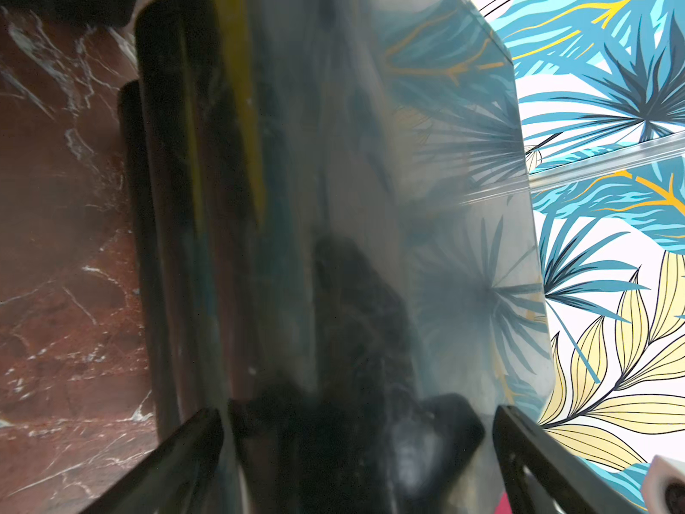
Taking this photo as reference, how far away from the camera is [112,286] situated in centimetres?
18.2

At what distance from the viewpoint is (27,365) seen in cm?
15.7

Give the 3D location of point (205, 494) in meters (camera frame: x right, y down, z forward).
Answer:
(-0.040, 0.066, 0.087)

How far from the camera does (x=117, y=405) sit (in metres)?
0.178

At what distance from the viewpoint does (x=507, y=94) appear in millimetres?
175

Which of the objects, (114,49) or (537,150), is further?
(537,150)

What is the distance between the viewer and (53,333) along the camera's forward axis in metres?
0.164

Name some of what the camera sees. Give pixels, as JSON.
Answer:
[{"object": "black cabinet", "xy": [302, 222]}]

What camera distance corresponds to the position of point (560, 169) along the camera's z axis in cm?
67.2

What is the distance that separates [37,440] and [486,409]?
0.725ft

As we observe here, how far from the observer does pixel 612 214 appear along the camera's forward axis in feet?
2.002

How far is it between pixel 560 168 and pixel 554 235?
151 millimetres

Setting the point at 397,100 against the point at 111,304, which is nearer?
the point at 397,100

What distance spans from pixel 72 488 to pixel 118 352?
0.218 ft

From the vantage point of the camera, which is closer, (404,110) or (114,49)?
(404,110)

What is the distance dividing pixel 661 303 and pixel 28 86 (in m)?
0.905

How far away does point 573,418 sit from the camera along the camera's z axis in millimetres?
622

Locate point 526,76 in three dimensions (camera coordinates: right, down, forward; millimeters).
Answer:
(280, -257, 421)
